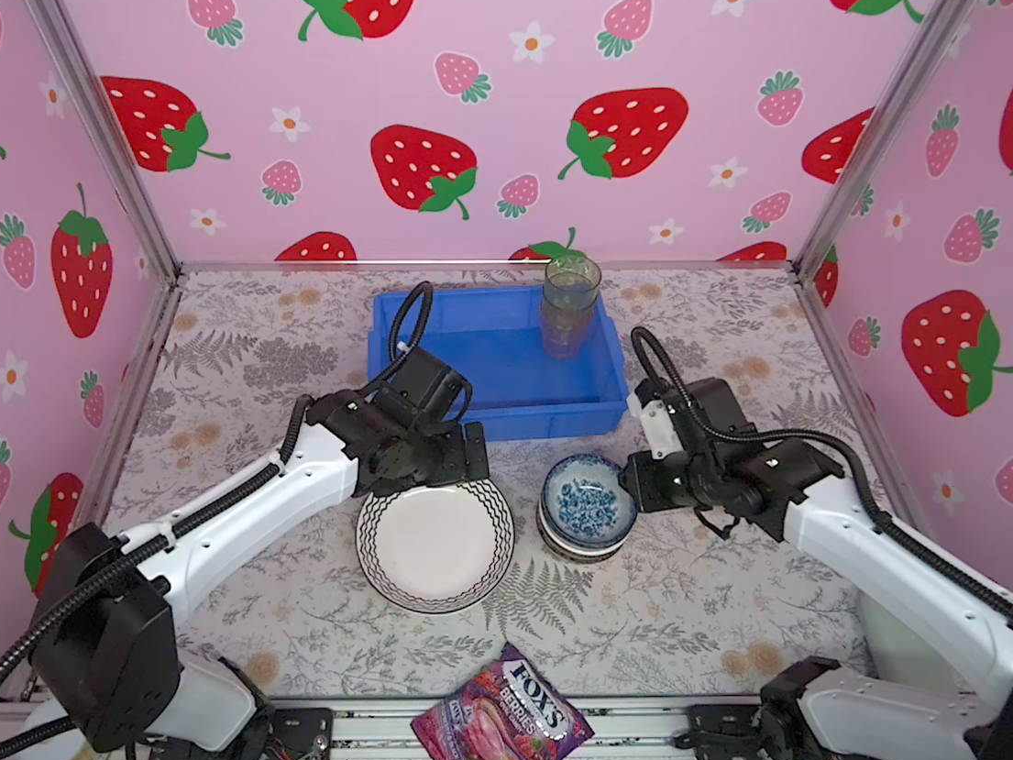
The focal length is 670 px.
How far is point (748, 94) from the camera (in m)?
1.022
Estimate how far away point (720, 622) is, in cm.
84.3
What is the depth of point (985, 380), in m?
0.856
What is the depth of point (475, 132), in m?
1.068
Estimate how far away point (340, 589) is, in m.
0.875
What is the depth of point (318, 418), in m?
0.574
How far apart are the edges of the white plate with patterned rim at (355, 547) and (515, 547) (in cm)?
20.8
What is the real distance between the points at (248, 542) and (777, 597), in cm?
70.5
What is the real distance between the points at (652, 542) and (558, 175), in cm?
60.3
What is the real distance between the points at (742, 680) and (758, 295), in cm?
66.1
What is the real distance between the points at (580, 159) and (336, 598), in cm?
76.8
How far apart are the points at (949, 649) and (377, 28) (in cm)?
92.0
